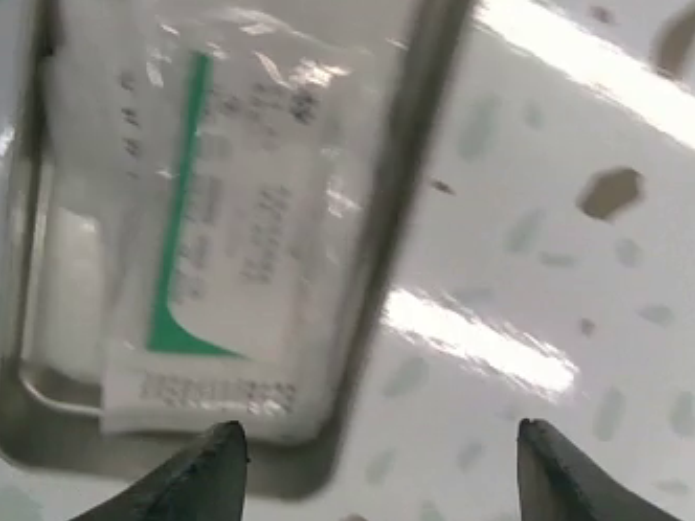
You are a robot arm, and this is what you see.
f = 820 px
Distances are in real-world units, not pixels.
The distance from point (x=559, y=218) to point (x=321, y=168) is 7.3cm.
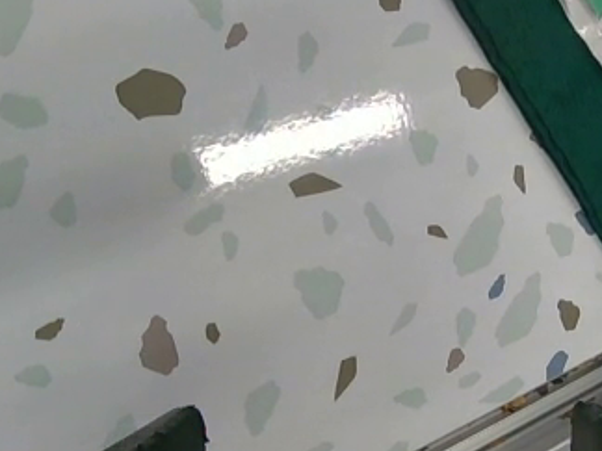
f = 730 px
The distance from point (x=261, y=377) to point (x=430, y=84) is 12.0cm.
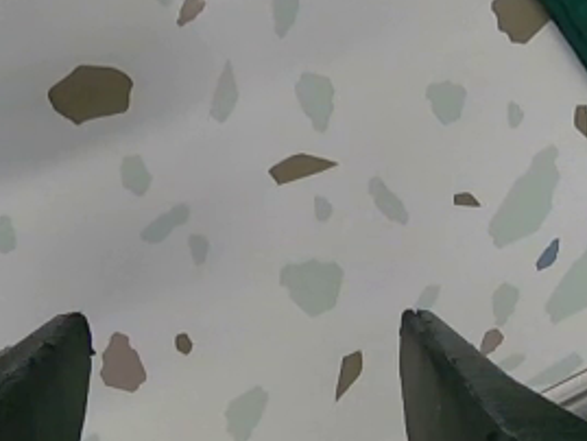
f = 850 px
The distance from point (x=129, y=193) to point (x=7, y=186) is 2.9cm.
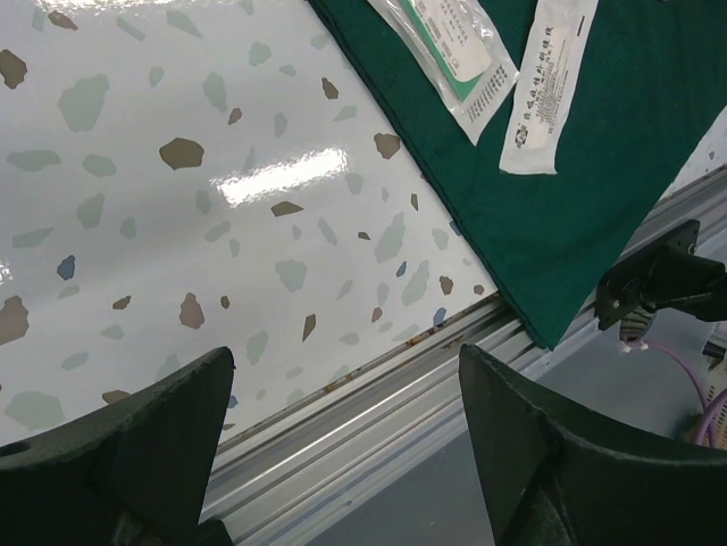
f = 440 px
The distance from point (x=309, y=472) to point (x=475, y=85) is 28.5cm.
